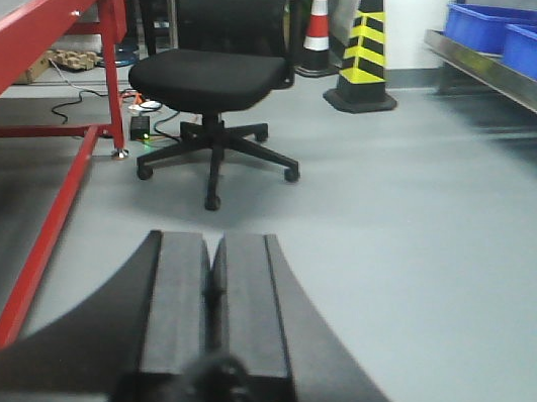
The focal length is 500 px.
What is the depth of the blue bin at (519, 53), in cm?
193.5
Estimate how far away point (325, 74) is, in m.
2.995
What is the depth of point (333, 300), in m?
1.332
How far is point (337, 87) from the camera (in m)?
2.671
